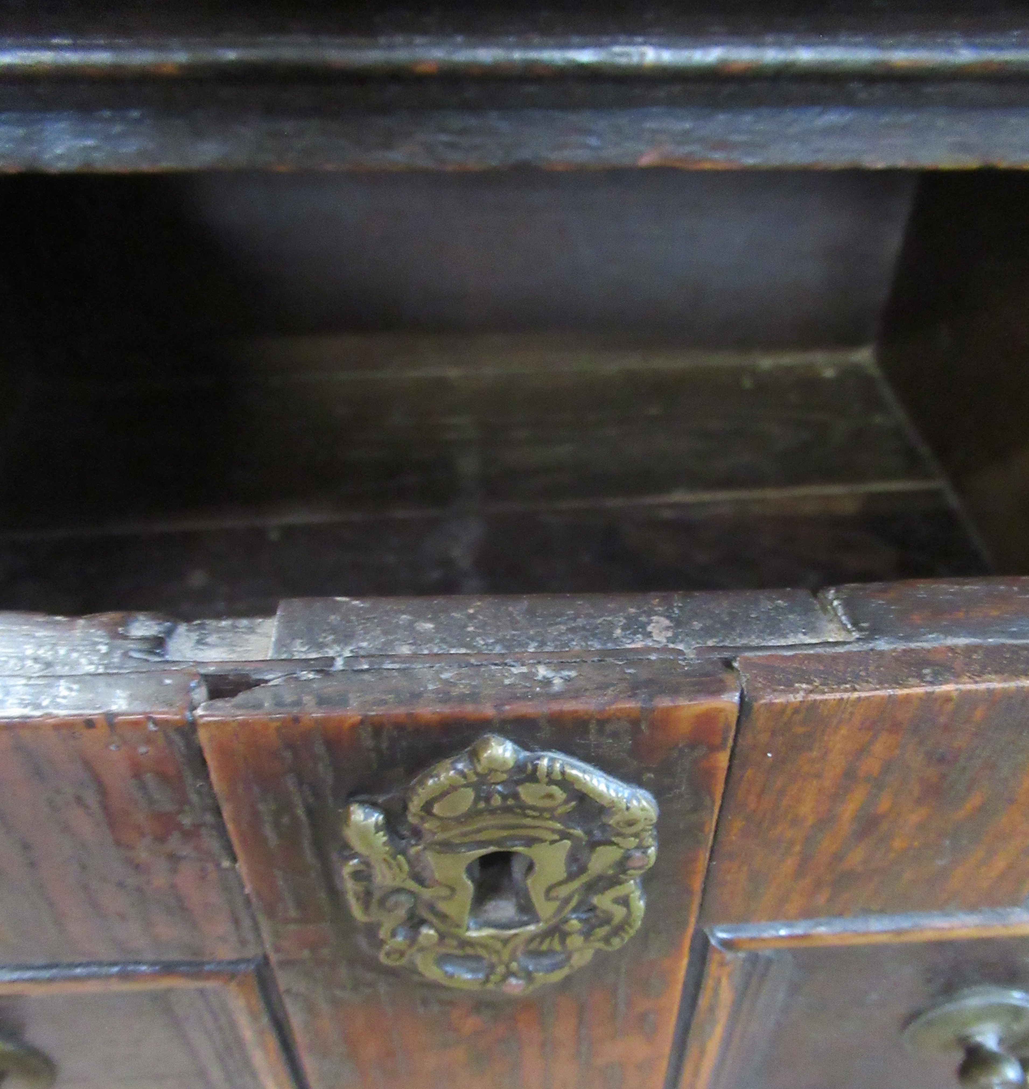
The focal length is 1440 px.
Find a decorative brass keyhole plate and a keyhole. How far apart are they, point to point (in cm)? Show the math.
Decorative brass keyhole plate: pixel (502, 867), depth ≈ 24.6 cm
Keyhole: pixel (501, 891), depth ≈ 24.5 cm
Offset across the image ≈ 0.4 cm
Depth offset = 24.6 - 24.5 = 0.1 cm
Total distance = sqrt(offset across the image^2 + depth offset^2) = sqrt(0.4^2 + 0.1^2) = 0.4 cm
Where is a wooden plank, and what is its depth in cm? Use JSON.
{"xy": [546, 625], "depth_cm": 22.8}
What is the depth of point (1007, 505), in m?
0.349
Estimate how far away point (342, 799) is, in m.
0.224
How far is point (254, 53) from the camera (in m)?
0.230
